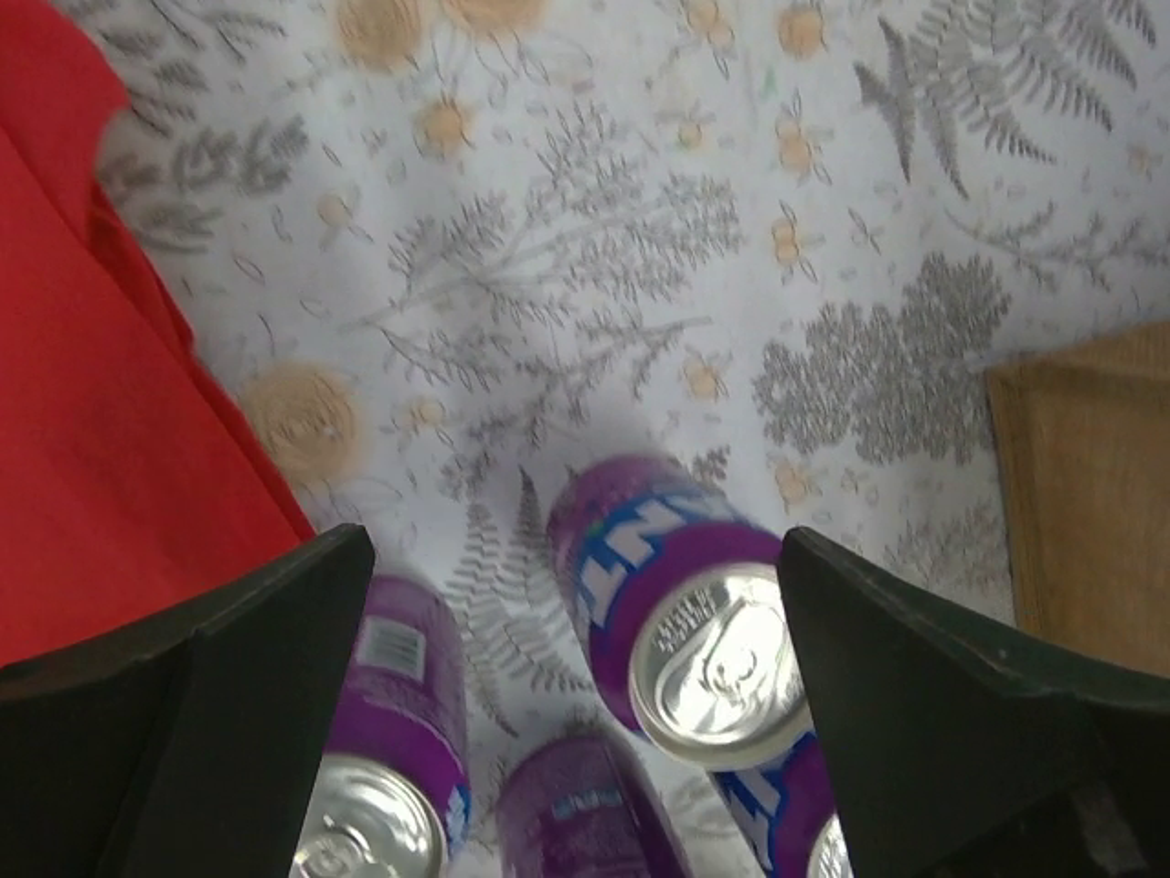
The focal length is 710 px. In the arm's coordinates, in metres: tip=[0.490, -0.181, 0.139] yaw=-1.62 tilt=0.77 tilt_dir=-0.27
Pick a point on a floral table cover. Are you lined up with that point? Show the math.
Floral table cover: at (481, 246)
Spot straight below the gripper: (507, 456)
Offset right in the picture ≈ -0.009 m
Offset up in the picture ≈ 0.078 m
Picture right, in the arm's axes = (cos(yaw), sin(yaw)) = (cos(-1.62), sin(-1.62)) = (-0.049, -0.999)
Picture up, in the arm's axes = (-sin(yaw), cos(yaw)) = (0.999, -0.049)
Move = offset right × picture right + offset up × picture up = -0.009 × (-0.049, -0.999) + 0.078 × (0.999, -0.049) = (0.078, 0.005) m
Goal = tip + move = (0.490, -0.181) + (0.078, 0.005) = (0.568, -0.176) m
Distance to move = √(0.078² + 0.005²) = 0.078 m
Lined up (within 0.02 m)? 0.078 ≥ 0.02, so no
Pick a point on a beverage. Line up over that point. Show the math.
Beverage: at (664, 571)
Spot straight below the gripper: (507, 456)
Offset right in the picture ≈ 0.027 m
Offset up in the picture ≈ -0.014 m
Picture right, in the arm's axes = (cos(yaw), sin(yaw)) = (cos(-1.62), sin(-1.62)) = (-0.049, -0.999)
Picture up, in the arm's axes = (-sin(yaw), cos(yaw)) = (0.999, -0.049)
Move = offset right × picture right + offset up × picture up = 0.027 × (-0.049, -0.999) + (-0.014) × (0.999, -0.049) = (-0.015, -0.026) m
Goal = tip + move = (0.490, -0.181) + (-0.015, -0.026) = (0.475, -0.207) m
Distance to move = √((-0.015)² + (-0.026)²) = 0.030 m
Lined up before moving (within 0.02 m)? 0.030 ≥ 0.02, so no
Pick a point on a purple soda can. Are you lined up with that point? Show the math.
Purple soda can: at (578, 809)
Spot straight below the gripper: (507, 456)
Offset right in the picture ≈ 0.019 m
Offset up in the picture ≈ -0.117 m
Picture right, in the arm's axes = (cos(yaw), sin(yaw)) = (cos(-1.62), sin(-1.62)) = (-0.049, -0.999)
Picture up, in the arm's axes = (-sin(yaw), cos(yaw)) = (0.999, -0.049)
Move = offset right × picture right + offset up × picture up = 0.019 × (-0.049, -0.999) + (-0.117) × (0.999, -0.049) = (-0.118, -0.013) m
Goal = tip + move = (0.490, -0.181) + (-0.118, -0.013) = (0.372, -0.194) m
Distance to move = √((-0.118)² + (-0.013)²) = 0.119 m
Lined up (within 0.02 m)? 0.119 ≥ 0.02, so no
